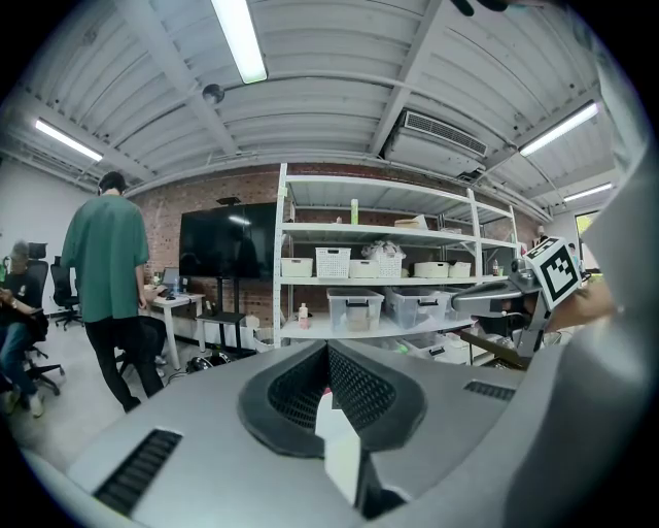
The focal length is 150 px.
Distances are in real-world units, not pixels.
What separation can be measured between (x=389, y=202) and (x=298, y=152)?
1.324 m

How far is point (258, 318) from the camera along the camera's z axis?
70.03 inches

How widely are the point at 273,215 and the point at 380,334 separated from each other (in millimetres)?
1387

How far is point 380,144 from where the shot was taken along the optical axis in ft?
5.422

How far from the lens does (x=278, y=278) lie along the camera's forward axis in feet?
3.784

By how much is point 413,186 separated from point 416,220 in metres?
0.331

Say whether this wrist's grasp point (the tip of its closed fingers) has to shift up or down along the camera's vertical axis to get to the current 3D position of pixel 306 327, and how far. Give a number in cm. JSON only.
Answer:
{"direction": "down", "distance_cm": 44.6}

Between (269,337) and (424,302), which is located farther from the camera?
(269,337)

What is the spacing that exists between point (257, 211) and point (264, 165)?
1036 mm

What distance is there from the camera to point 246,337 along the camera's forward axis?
5.692ft

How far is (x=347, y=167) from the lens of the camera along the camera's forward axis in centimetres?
187.8

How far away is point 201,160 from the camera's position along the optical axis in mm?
1888

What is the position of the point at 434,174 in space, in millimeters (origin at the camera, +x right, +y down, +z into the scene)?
(1545, -1303, 1773)

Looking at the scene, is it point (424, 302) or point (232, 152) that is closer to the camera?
point (424, 302)

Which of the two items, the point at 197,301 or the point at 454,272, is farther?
the point at 197,301

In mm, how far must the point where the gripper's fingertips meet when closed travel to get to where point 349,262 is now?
1003

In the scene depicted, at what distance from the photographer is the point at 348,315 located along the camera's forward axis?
113.2 cm

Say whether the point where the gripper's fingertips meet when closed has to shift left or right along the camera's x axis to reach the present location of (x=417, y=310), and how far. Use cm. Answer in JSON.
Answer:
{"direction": "right", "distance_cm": 71.7}

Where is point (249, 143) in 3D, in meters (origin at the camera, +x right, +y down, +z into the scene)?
(-1.128, -1.798, 1.804)

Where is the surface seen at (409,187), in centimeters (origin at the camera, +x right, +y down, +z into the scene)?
(74.8, -70.7, 121.3)

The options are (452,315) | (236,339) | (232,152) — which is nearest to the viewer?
(452,315)

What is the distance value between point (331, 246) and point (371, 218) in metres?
0.631

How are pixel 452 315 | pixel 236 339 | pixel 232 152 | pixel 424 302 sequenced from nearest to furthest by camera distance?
pixel 424 302, pixel 452 315, pixel 236 339, pixel 232 152

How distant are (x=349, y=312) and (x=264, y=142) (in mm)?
2506

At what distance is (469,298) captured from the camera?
0.180 metres

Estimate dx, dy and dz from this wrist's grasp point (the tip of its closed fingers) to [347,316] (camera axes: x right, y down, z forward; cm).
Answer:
(15.3, 32.9, 102.4)

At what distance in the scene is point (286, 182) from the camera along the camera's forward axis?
3.935ft
